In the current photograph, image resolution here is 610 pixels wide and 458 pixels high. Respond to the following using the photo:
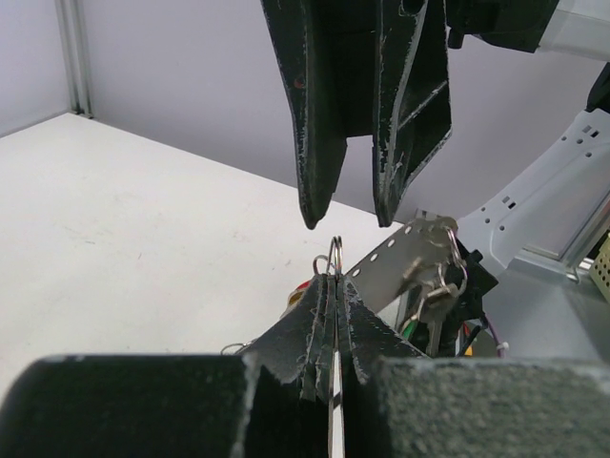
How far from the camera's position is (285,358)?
0.076m

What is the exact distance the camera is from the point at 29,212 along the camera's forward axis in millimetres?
585

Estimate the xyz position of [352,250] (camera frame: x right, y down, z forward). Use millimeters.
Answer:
(74, 33, 639)

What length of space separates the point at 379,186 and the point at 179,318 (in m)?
0.401

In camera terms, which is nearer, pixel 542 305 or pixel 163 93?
pixel 542 305

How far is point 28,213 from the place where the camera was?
0.586 m

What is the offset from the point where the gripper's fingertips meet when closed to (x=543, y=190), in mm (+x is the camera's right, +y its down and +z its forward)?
(236, -60, 259)

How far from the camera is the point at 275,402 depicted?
43mm

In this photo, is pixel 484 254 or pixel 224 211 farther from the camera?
pixel 224 211

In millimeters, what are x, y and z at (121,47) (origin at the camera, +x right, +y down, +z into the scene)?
(-342, -340, 804)

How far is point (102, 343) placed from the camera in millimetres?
449

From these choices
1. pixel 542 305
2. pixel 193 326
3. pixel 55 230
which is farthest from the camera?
pixel 542 305

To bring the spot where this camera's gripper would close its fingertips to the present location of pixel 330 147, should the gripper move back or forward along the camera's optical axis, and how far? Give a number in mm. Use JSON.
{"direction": "forward", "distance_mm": 27}

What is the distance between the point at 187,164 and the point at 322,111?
630mm

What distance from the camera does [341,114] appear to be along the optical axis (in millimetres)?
197

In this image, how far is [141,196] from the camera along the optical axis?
657 millimetres

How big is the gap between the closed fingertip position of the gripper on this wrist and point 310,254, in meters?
0.468

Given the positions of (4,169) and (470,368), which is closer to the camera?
(470,368)

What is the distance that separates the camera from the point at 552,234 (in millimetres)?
700

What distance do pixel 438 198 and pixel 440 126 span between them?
23.80 inches

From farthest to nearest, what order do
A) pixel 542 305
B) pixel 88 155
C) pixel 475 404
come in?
1. pixel 88 155
2. pixel 542 305
3. pixel 475 404

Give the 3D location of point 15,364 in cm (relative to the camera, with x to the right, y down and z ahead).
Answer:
(-27.5, 13.0, 41.5)

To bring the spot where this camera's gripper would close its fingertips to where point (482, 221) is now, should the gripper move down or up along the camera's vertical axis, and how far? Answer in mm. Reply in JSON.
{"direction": "up", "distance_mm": 28}

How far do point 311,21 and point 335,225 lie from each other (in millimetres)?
528

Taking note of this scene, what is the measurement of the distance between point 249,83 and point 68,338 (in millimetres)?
513

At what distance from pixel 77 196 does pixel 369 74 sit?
22.41 inches

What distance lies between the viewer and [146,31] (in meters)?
0.774
